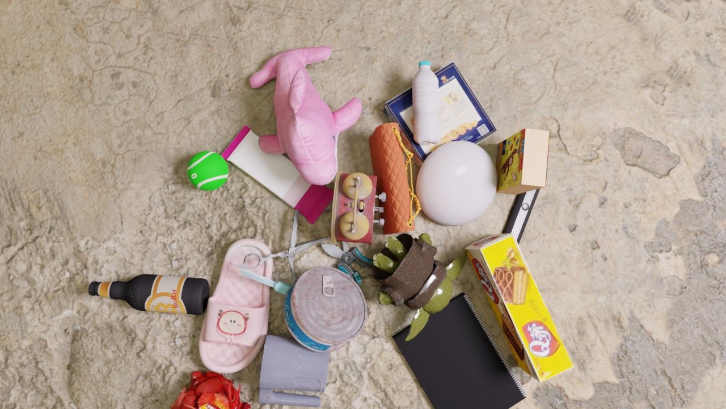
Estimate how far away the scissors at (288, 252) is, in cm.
85.9
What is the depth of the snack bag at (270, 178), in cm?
89.4
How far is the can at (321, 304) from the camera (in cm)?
83.5
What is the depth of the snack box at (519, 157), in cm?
87.0
